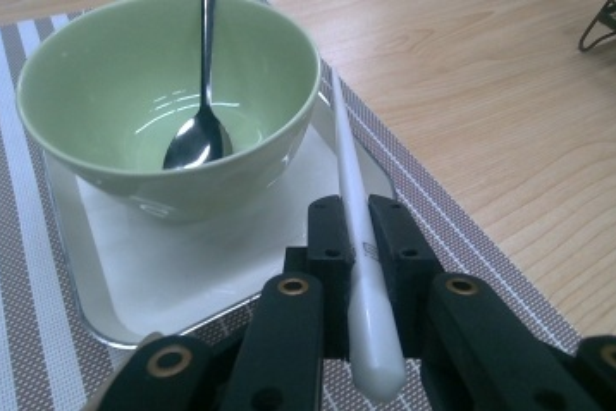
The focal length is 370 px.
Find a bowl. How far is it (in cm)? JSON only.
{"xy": [109, 88], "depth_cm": 18.6}
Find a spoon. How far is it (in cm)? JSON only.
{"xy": [200, 147], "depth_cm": 18.2}
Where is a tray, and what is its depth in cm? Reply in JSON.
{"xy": [164, 274], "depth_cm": 17.3}
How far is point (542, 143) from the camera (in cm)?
24.3
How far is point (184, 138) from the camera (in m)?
0.185
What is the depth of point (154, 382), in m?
0.053
